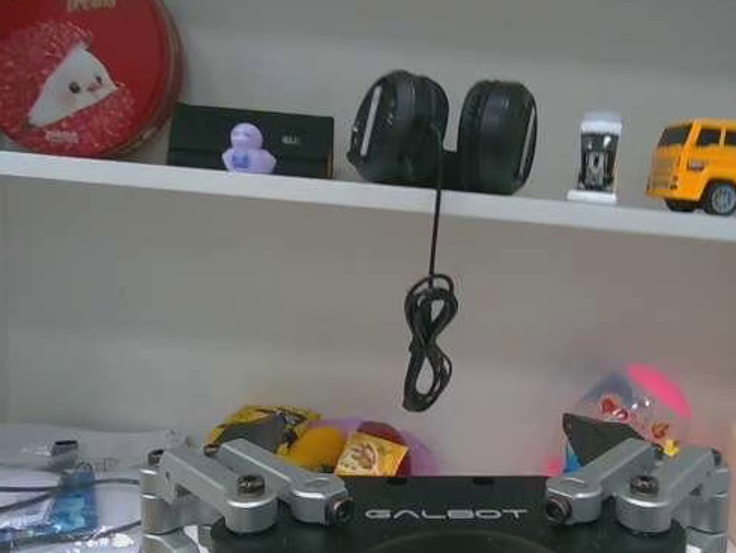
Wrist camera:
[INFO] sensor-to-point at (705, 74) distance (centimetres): 66
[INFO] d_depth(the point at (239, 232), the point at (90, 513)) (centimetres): 17
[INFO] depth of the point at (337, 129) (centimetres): 69
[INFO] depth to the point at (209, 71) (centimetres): 68
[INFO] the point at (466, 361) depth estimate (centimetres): 72
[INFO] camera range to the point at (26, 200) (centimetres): 72
